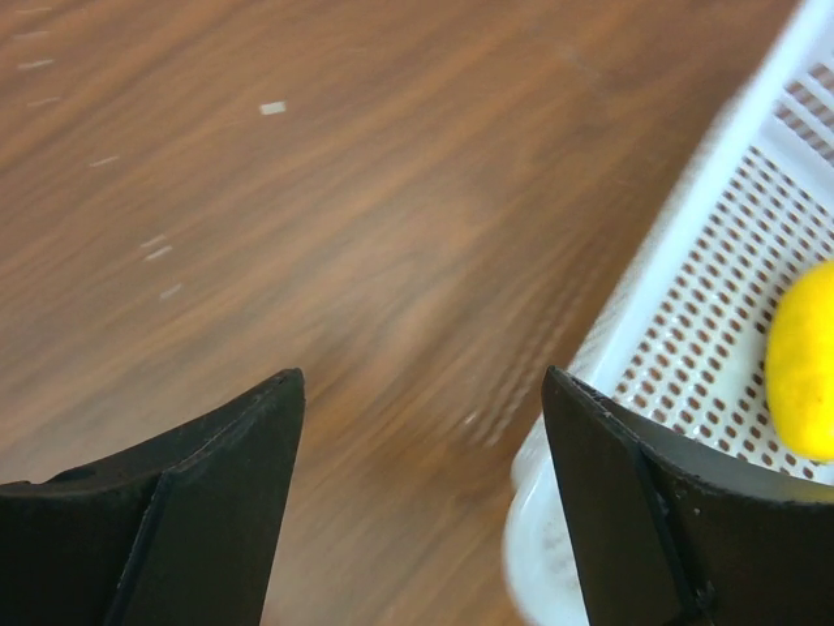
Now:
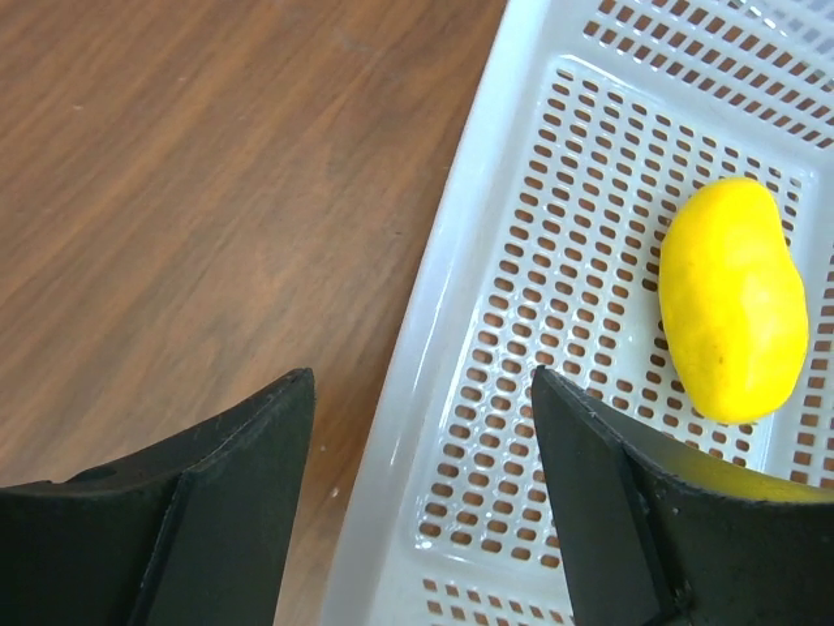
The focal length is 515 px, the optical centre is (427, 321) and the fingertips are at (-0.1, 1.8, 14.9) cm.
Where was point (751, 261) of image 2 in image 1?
out of view
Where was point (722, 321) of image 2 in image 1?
[827, 368]
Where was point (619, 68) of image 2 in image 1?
[786, 145]
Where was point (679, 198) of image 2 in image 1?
[802, 264]
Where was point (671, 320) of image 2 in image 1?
[778, 360]
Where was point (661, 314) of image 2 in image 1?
[765, 355]
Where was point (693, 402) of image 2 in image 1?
[777, 431]
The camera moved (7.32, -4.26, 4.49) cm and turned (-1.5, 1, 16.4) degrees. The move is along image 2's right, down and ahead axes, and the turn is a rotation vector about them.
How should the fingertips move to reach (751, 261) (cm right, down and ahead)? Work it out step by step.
Match in image 1: out of view, so can't triangulate
Depth ≈ 22.9 cm
Right of the camera ≈ 14.6 cm
Down from the camera ≈ -2.7 cm
From the fingertips = (right, down, depth) − fingertips = (14.6, -2.7, 22.9) − (-0.1, 1.8, 14.9) = (14.7, -4.5, 8.0) cm
Is that point where the fingertips would close? no
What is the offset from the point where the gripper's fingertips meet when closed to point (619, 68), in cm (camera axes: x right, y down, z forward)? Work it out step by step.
Match in image 1: (786, 145)
Lens distortion: small
Corrected for the turn = (786, 145) rotated by (1.5, -1, -16.4) degrees = (711, 39)
Parallax in x = 711 − 619 = 92 px
Pixels from centre = 711 − 427 = 284 px
Depth = (focal length × move right − pixels from centre × move ahead) / parallax = (515 × 7.32 − 284 × 4.49) / 92 = (3769.8 − 1275.16) / 92 = 2494.64 / 92 = 27.1 cm
Right of the camera ≈ 10.3 cm
Down from the camera ≈ -13.5 cm
From the fingertips = (right, down, depth) − fingertips = (10.3, -13.5, 27.1) − (-0.1, 1.8, 14.9) = (10.4, -15.3, 12.2) cm
Is that point where the fingertips would close? no
